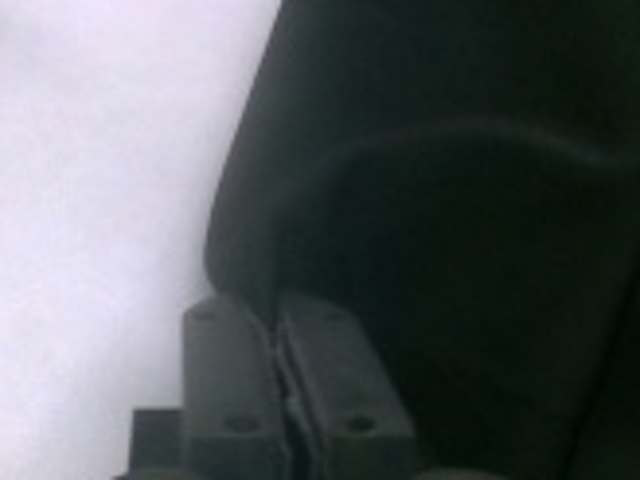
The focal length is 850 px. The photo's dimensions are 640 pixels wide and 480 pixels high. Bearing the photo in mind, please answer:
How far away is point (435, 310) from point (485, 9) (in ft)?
0.221

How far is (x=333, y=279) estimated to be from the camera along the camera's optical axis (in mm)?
117

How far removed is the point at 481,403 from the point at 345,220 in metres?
0.032

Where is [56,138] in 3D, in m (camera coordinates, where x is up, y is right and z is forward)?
(0.016, -0.042, 0.132)

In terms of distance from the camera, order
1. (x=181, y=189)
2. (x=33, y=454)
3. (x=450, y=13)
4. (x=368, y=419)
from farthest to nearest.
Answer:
(x=450, y=13), (x=181, y=189), (x=33, y=454), (x=368, y=419)

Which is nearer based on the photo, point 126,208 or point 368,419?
point 368,419

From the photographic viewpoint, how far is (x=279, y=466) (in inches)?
3.09

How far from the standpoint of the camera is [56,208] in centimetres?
12.6

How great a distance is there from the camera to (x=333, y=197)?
12.4cm

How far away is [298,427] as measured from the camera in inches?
3.32

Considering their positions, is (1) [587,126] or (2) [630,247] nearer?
(2) [630,247]

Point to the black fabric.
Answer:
(606,197)

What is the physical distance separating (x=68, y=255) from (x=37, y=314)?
0.010m

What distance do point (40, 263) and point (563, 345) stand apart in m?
0.074

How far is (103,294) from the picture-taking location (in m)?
0.120

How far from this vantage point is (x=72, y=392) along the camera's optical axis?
0.365 feet

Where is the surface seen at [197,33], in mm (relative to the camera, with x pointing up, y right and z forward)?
(35, -22, 148)

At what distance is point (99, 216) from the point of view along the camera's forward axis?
126 millimetres
